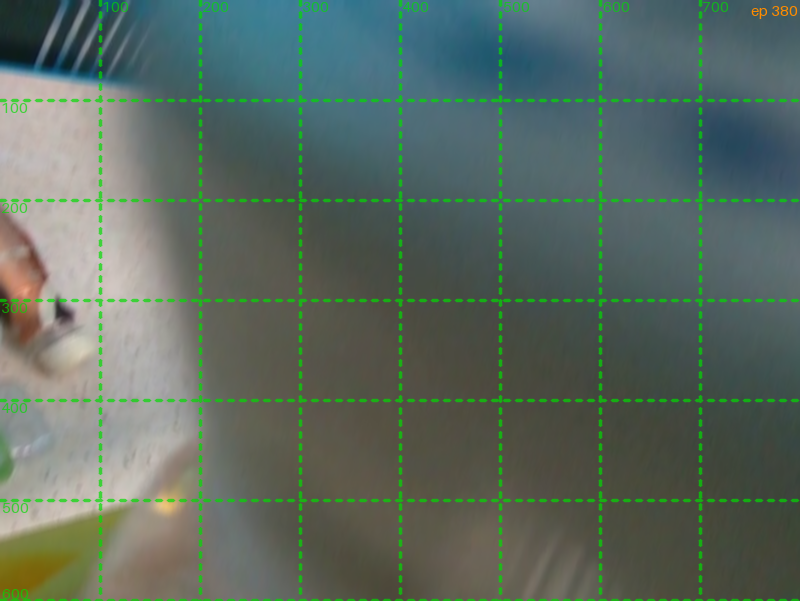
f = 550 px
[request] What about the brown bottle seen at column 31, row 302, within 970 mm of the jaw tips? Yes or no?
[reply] yes
